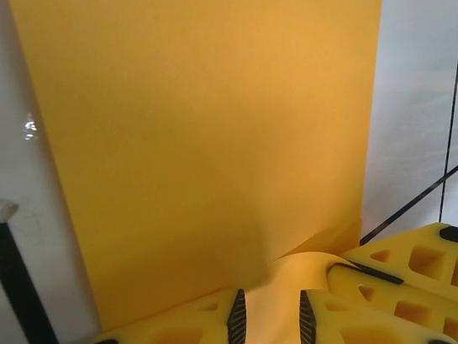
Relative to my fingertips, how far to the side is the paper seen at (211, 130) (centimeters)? From here, 1.4 centimeters to the left.
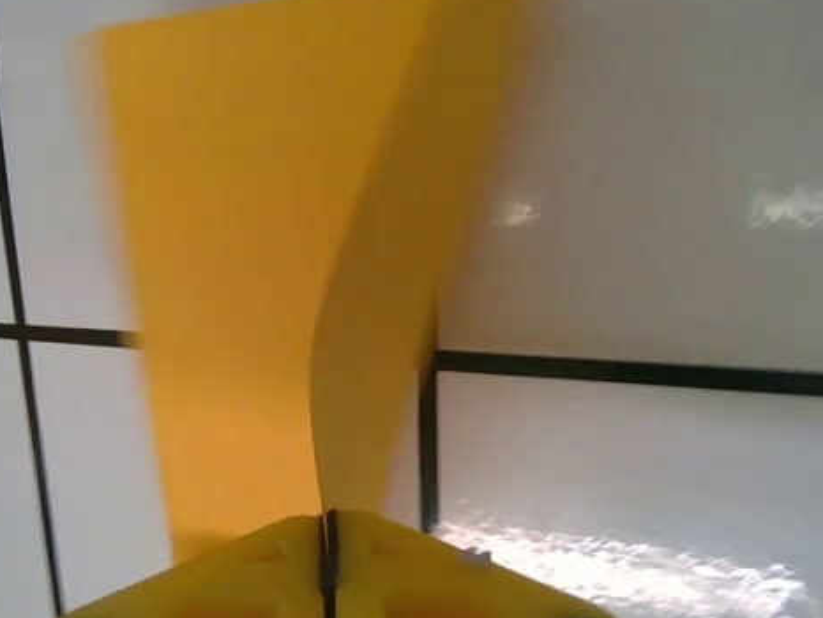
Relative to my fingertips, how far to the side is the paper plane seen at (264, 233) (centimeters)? From here, 1.1 centimeters to the left.
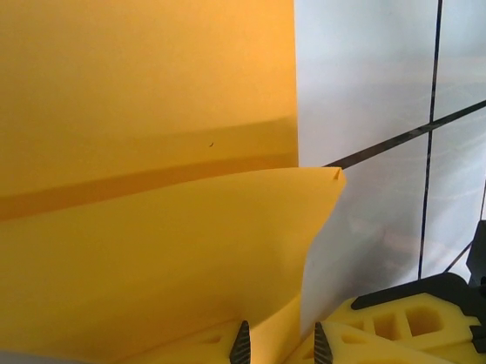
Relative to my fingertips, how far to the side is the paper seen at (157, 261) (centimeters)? From here, 2.5 centimeters to the left.
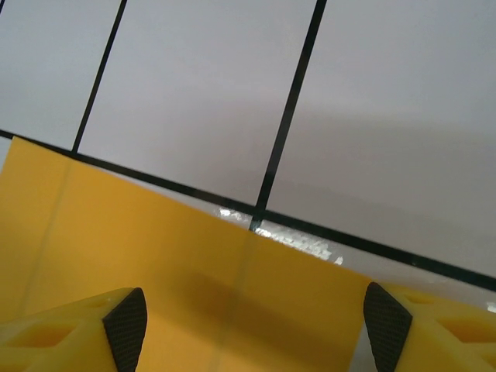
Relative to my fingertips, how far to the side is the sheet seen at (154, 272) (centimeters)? From here, 4.0 centimeters to the left.
